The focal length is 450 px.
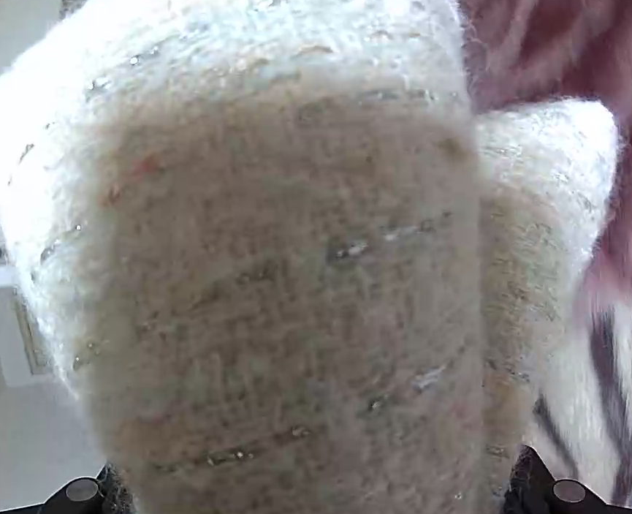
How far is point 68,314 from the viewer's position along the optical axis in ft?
0.20

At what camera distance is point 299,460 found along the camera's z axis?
0.06m

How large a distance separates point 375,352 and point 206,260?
0.089 feet

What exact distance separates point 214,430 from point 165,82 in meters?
0.05

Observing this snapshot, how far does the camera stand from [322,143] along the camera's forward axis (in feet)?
0.20

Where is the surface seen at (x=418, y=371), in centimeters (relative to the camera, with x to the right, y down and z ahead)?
(1.5, 1.7, 6.5)

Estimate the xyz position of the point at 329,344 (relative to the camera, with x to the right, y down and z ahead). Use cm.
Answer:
(0.2, 1.2, 6.2)

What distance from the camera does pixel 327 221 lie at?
0.200 feet

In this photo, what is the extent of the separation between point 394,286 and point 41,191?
0.186 feet

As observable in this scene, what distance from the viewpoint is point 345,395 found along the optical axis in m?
0.06

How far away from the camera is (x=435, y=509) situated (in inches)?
2.60

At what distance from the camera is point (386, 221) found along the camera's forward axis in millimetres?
63

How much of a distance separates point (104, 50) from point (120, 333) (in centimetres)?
4.3

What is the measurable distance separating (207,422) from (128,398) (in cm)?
1.3

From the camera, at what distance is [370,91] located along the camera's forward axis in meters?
0.06

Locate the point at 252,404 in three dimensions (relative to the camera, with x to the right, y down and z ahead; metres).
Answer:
(-0.009, 0.021, 0.061)

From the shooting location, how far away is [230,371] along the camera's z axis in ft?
0.20
